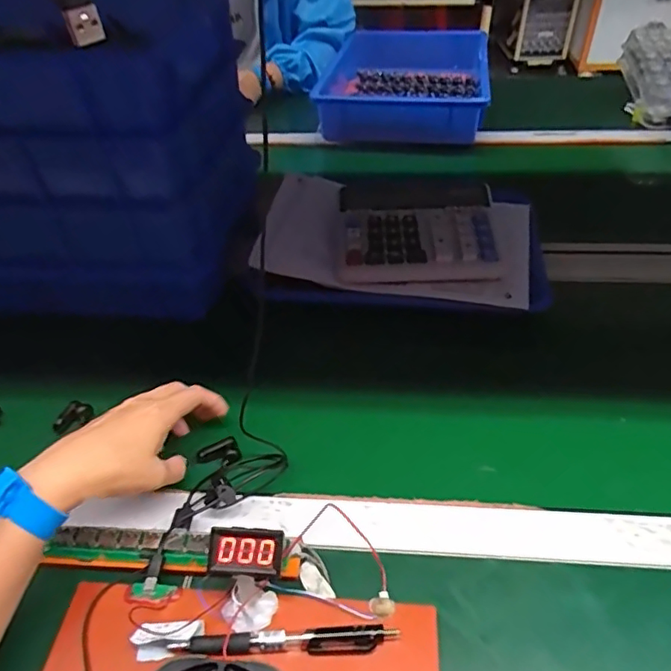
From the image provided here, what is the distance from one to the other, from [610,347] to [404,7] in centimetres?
174.1

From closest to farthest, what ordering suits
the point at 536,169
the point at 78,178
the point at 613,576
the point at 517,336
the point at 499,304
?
the point at 613,576 → the point at 78,178 → the point at 499,304 → the point at 536,169 → the point at 517,336

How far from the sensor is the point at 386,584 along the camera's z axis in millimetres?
390

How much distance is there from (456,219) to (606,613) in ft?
1.377

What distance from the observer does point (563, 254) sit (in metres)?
0.673

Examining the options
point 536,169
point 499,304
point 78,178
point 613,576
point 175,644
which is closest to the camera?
point 175,644

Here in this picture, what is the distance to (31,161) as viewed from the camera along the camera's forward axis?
20.27 inches

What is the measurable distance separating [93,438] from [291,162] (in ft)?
2.068

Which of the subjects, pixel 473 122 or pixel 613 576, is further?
pixel 473 122

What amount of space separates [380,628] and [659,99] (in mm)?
896

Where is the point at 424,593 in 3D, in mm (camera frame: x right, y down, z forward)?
(63, 183, 398)

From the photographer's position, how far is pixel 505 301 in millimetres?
584

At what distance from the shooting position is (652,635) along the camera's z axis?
0.372m

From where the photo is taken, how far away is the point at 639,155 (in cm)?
89.9

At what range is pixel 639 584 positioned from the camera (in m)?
0.398

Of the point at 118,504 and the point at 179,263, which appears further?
the point at 179,263

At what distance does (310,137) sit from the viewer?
96.6 centimetres

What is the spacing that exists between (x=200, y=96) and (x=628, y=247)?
518mm

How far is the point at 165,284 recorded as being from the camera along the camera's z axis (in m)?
0.603

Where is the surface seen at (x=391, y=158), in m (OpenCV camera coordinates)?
(0.086, -0.275, 0.868)

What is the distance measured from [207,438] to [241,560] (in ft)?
0.539

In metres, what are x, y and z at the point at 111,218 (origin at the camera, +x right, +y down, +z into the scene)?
(-0.212, -0.111, 0.532)

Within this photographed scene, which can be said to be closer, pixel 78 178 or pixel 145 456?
pixel 145 456
